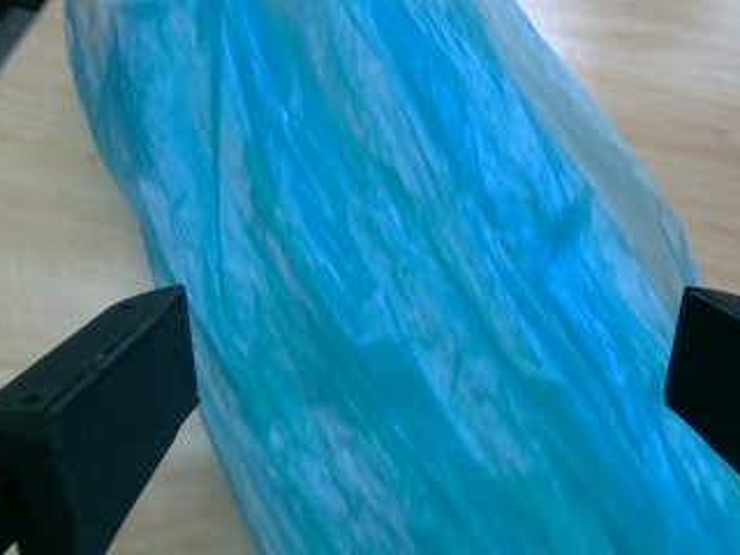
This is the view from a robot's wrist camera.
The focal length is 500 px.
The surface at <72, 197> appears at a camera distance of 7 inches.
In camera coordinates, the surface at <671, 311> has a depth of 7 inches.
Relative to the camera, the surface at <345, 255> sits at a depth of 7 inches.
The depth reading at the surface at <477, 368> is 6 inches.
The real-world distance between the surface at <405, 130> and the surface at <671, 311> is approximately 5 inches.
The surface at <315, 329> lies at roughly 6 inches from the camera.
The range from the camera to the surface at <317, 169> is 7 inches.
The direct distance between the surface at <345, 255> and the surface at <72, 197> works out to 4 inches.
